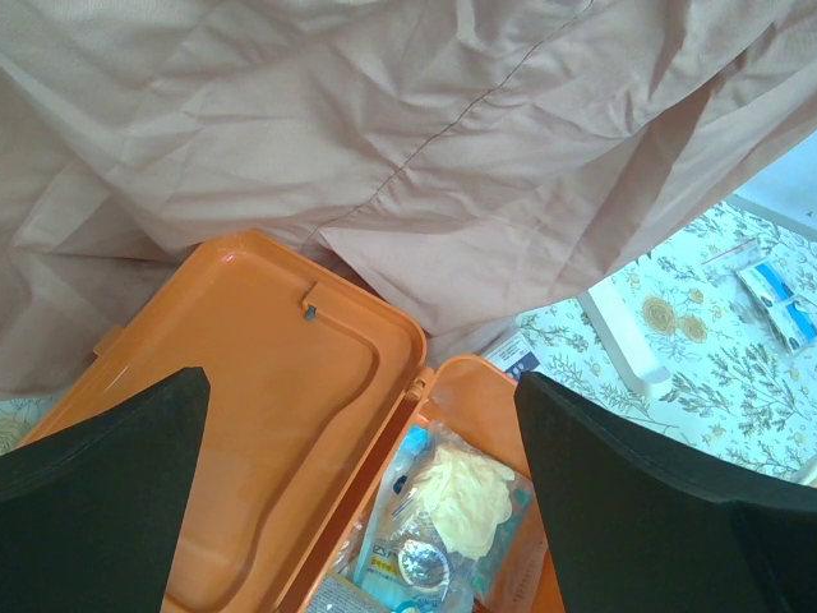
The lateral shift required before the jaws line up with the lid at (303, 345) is 41 mm to the left.
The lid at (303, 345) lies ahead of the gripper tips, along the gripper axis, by 122 mm.
